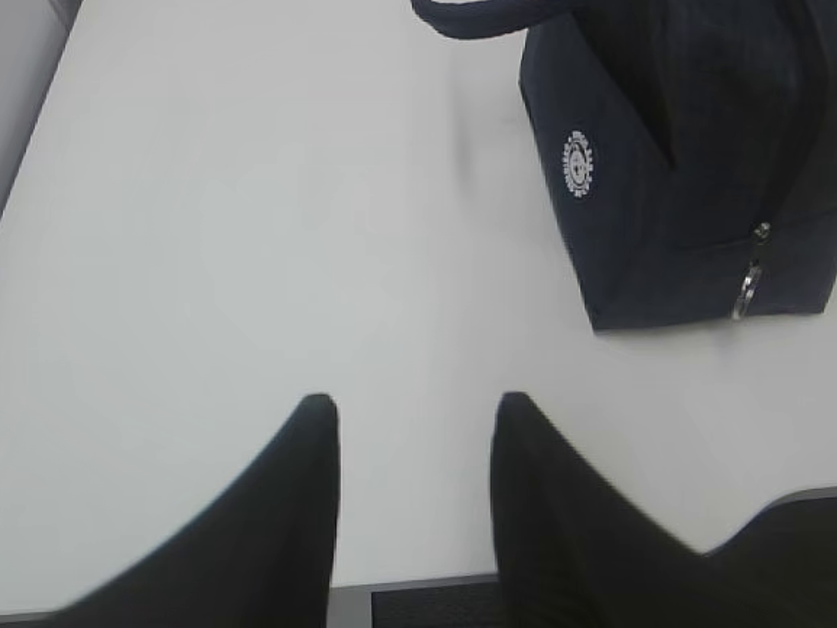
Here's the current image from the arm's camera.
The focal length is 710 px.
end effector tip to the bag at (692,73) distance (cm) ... 21
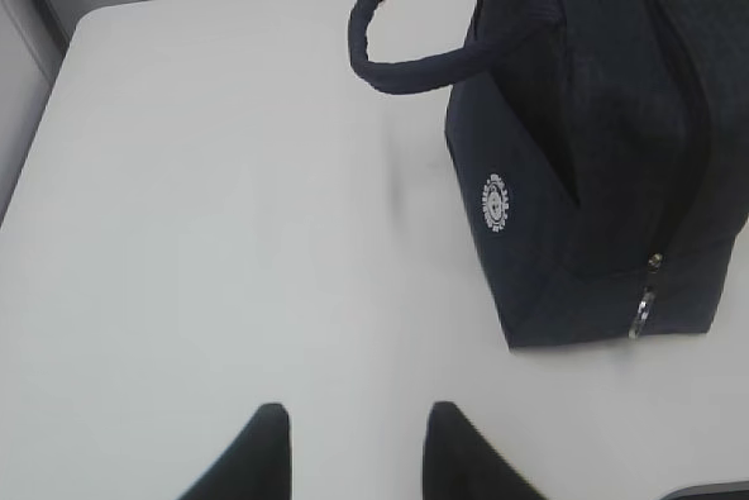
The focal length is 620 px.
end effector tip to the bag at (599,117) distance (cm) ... 21
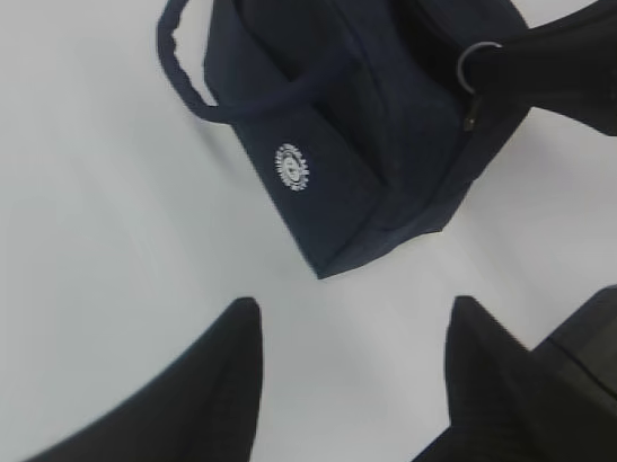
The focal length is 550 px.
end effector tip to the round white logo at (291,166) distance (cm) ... 26
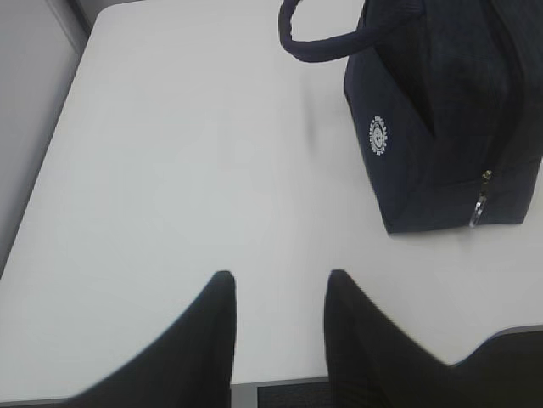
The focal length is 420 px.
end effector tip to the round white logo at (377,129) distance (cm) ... 29
